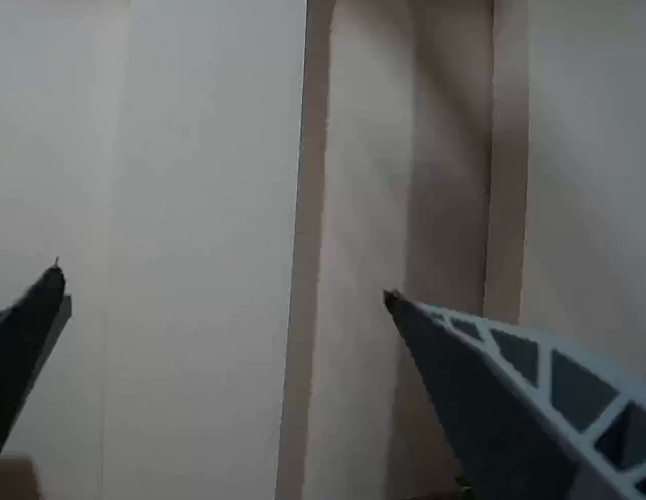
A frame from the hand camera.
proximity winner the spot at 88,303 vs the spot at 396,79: spot at 88,303
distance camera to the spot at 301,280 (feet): 5.3
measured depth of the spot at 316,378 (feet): 5.5
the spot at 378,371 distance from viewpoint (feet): 5.8
